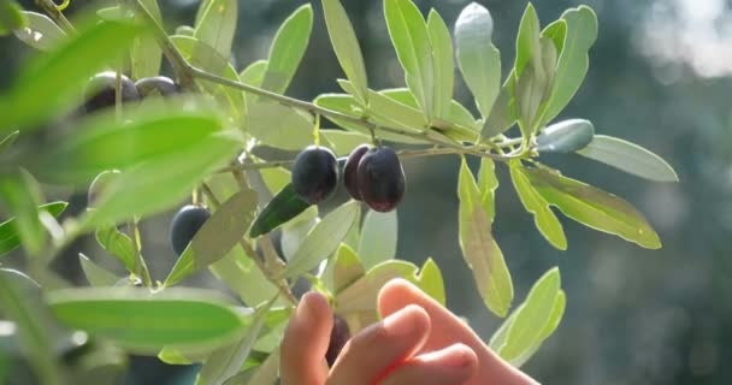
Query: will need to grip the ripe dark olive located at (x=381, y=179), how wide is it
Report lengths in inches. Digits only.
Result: 0.6
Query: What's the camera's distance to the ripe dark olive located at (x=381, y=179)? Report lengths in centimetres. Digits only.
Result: 60.5
